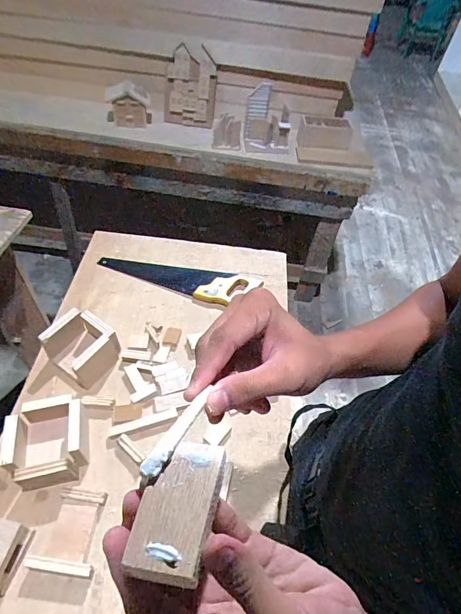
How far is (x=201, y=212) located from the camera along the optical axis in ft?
5.40

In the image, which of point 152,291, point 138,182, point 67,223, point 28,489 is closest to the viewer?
point 28,489

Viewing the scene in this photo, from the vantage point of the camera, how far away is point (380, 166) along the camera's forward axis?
2548mm

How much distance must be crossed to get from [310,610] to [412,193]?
8.692ft

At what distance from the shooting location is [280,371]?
10.11 inches

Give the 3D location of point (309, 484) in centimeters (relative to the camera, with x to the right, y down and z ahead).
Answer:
(9.3, 21.1, 44.4)

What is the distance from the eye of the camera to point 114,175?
1.46 meters

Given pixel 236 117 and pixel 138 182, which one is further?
pixel 138 182

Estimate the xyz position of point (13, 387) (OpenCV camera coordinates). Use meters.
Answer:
(-0.835, 0.311, 1.445)

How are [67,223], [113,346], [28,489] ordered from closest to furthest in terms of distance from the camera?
[28,489] → [113,346] → [67,223]

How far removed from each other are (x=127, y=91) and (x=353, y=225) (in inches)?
58.05

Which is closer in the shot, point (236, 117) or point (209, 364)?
point (209, 364)

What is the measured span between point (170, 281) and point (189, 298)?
79 mm

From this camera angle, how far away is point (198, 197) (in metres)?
1.53

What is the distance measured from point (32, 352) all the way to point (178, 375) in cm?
67.2

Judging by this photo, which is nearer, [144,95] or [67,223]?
[144,95]

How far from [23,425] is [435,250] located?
2.23 meters

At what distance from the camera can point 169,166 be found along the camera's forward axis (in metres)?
1.41

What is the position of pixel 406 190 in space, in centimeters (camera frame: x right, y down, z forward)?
(114.1, -75.8, 243.5)

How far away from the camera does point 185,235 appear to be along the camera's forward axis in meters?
1.84

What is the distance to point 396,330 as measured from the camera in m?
0.36

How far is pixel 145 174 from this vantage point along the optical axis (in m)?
1.45

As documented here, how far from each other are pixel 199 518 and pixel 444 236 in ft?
8.09
